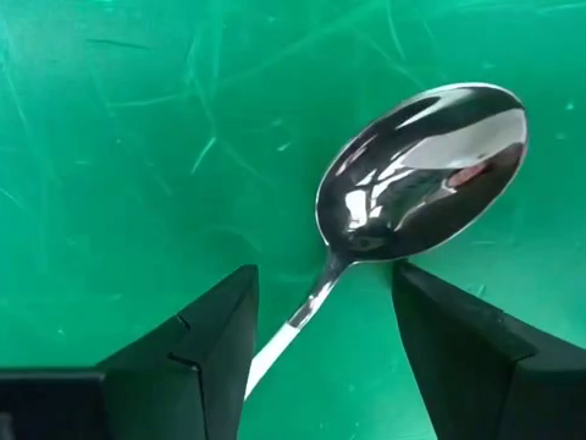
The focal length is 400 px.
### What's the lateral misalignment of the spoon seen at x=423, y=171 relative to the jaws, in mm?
About 19 mm to the right, I think.

